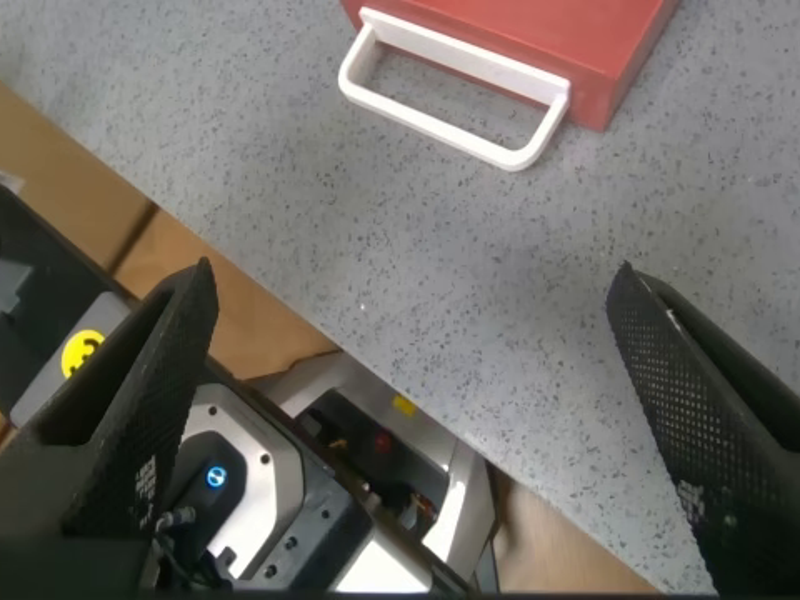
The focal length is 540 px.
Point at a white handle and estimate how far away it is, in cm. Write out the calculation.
Location: (502, 72)
Edge pixels: (435, 136), (469, 44)
Size in pixels = sqrt((469 - 435)^2 + (136 - 44)^2) = 98 px
Physical size ≈ 5.8 cm
Distance from the camera = focal length * physical size / size in pixels = 540 * 5.8 / 98 = 32.0 cm
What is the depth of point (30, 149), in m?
1.049
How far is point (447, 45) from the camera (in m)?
0.338
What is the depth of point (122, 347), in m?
0.089
